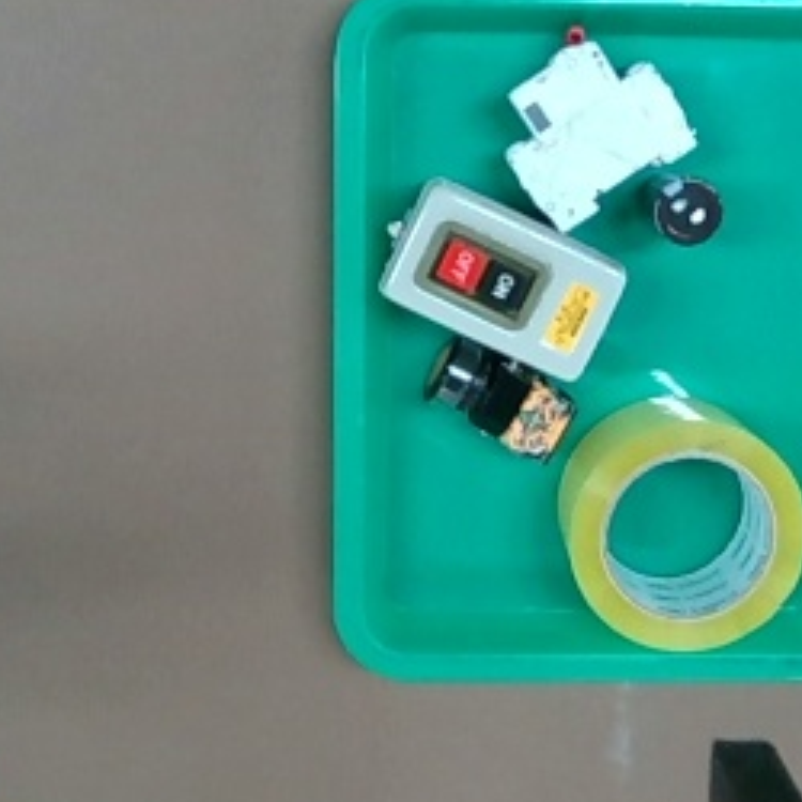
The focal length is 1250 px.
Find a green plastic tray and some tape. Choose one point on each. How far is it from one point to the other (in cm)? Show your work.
Green plastic tray: pixel (771, 319), depth ≈ 60.1 cm
Tape: pixel (707, 607), depth ≈ 58.3 cm
Difference across the image ≈ 14.0 cm
Depth difference = 60.1 − 58.3 = 1.8 cm
Straight-line distance = √(difference across the image² + depth difference²) = √(14.0² + 1.8²) = 14.1 cm
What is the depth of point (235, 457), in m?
0.607
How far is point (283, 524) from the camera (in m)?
0.614
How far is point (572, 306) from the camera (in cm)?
54.5
